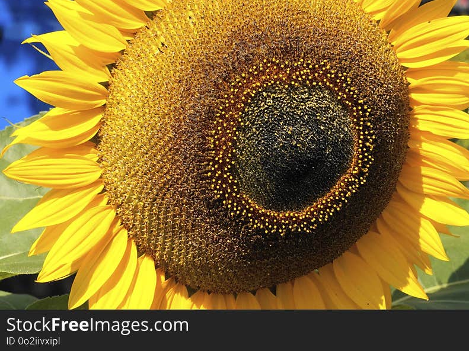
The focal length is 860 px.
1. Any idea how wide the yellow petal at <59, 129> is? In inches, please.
Best guess: 1.1 inches.
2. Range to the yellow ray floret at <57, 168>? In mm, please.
It's about 575 millimetres away.
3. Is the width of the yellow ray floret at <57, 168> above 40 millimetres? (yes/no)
No
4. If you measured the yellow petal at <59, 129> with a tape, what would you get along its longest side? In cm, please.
Somewhere around 6.7 centimetres.
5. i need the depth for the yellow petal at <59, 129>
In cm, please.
It's roughly 57.4 centimetres from the lens.
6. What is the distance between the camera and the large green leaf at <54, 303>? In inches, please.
It's roughly 25.7 inches from the lens.
